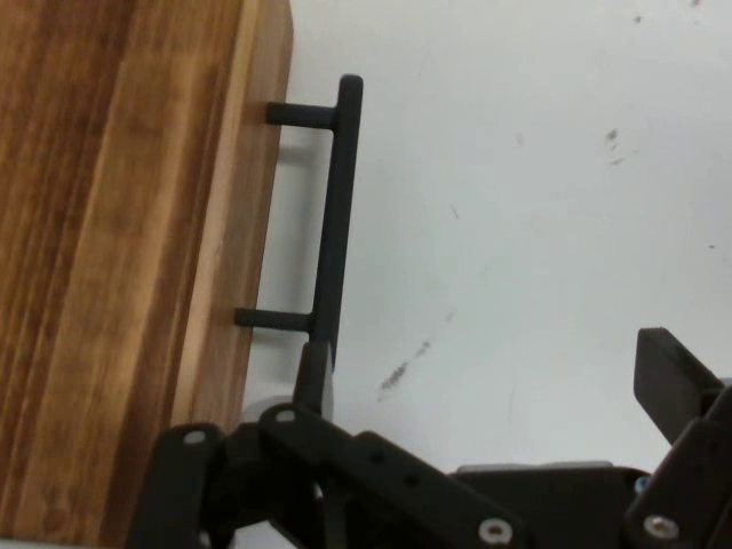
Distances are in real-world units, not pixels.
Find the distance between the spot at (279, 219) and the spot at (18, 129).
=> 16.7 cm.
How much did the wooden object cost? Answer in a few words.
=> Can't tell from the photo.
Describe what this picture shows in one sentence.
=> A black gripper is near a brown wooden object with a black bar handle on its side, above a white surface with some dark marks.
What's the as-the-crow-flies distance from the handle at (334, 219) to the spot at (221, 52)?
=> 10.4 cm.
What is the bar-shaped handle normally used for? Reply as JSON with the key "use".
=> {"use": "gripping to pull something open or closed"}
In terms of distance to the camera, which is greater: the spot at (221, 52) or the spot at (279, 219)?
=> The spot at (279, 219).
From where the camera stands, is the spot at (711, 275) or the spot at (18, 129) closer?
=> The spot at (18, 129).
